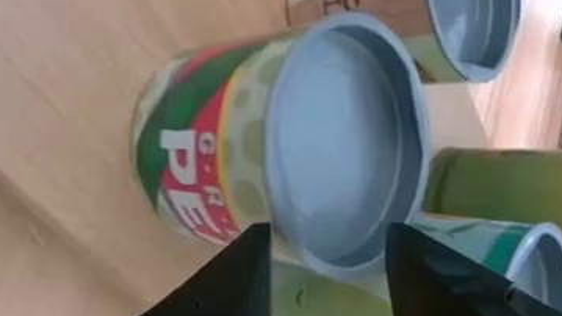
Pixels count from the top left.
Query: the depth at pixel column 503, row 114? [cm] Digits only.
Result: 42.3
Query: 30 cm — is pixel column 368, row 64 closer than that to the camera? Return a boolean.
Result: True
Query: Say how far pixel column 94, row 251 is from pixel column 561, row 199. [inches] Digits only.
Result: 7.0
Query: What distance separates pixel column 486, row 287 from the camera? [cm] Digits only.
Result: 7.4
